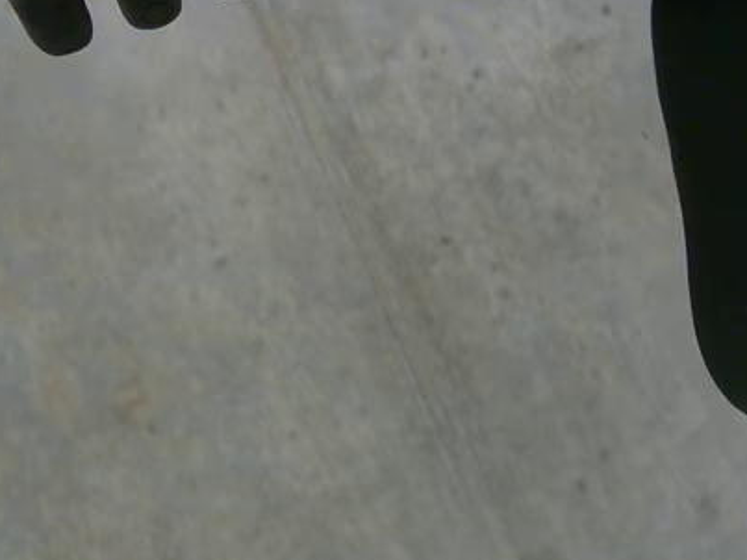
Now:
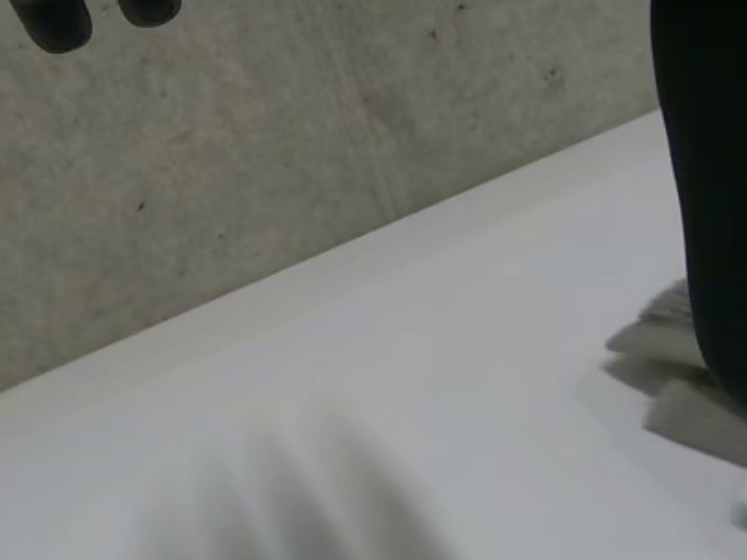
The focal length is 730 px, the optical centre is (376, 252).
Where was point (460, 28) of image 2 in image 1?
[607, 475]
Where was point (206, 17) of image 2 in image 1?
[369, 507]
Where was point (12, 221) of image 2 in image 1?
out of view
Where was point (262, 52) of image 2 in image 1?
[422, 532]
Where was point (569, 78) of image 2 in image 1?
[723, 505]
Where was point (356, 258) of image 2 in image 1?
out of view
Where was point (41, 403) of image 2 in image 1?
out of view
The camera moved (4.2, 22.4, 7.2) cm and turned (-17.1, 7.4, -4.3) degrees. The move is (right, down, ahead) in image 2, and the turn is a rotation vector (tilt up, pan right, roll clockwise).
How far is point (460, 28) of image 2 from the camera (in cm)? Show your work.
Match in image 1: (607, 475)
Lens distortion: small
Without the rotation = (607, 475) rotated by (17.1, -7.4, 4.3) degrees = (490, 259)
Parallax in y = 259 − 28 = 231 px
Pixels from centre = 259 − 252 = 7 px
Depth = (focal length × move down − pixels from centre × move ahead) / parallax = (730 × 22.4 − 7 × 7.2) / 231 = (16352 − 50.4) / 231 = 16301.6 / 231 = 70.6 cm
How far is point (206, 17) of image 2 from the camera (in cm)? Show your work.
Match in image 1: (369, 507)
Lens distortion: small
Without the rotation = (369, 507) rotated by (17.1, -7.4, 4.3) degrees = (266, 276)
Parallax in y = 276 − 17 = 259 px
Pixels from centre = 276 − 252 = 24 px
Depth = (focal length × move down − pixels from centre × move ahead) / parallax = (730 × 22.4 − 24 × 7.2) / 259 = (16352 − 172.8) / 259 = 16179.2 / 259 = 62.5 cm
